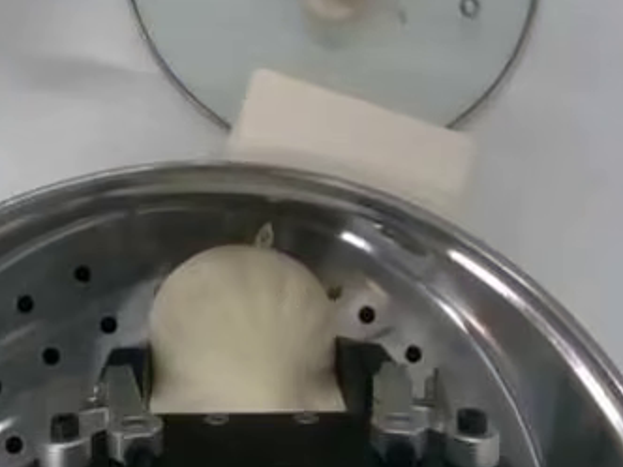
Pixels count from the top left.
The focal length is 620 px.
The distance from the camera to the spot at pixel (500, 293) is 8.5 inches.
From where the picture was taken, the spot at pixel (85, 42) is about 15.1 inches away.
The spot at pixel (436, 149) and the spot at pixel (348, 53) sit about 8.5 inches from each other.
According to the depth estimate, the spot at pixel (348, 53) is 16.2 inches from the camera.
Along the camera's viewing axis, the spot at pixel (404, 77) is 16.4 inches out.
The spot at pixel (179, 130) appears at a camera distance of 15.3 inches.
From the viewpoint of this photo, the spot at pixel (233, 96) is 15.5 inches away.
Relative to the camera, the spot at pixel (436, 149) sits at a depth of 8.5 inches.
